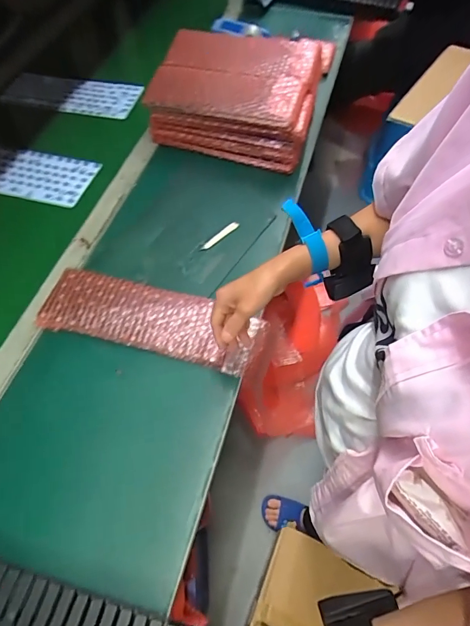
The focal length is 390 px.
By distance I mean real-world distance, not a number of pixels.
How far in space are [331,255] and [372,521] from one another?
272 mm

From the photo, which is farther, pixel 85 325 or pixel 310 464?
pixel 310 464

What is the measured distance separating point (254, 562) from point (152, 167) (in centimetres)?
103.9

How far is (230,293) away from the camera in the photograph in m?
0.451

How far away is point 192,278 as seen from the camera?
629 millimetres

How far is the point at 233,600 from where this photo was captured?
40.41 inches

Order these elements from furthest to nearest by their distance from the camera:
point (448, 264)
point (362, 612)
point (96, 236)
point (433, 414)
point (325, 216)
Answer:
point (325, 216), point (96, 236), point (362, 612), point (448, 264), point (433, 414)

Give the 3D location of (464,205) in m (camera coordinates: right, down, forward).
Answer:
(0.137, -0.064, 0.235)

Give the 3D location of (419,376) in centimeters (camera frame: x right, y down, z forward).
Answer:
(11.2, 3.8, 23.7)

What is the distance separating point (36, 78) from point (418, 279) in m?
1.036

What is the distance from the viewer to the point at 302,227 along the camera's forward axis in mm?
441

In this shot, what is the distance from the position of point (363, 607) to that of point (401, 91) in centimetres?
185.1

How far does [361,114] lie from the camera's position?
1661 mm

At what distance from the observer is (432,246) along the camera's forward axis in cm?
25.4

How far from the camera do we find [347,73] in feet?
4.611

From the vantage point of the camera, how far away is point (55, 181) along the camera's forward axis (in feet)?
2.463

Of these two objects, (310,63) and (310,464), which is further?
(310,464)

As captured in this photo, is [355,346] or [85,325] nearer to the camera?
[355,346]

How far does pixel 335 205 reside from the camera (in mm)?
1972

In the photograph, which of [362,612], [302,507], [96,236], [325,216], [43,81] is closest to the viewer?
[362,612]

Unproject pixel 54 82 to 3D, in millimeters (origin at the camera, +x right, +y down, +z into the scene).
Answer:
(-434, -553, 941)

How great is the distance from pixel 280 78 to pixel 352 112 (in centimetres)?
109.2

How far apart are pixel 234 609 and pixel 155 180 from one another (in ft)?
3.491
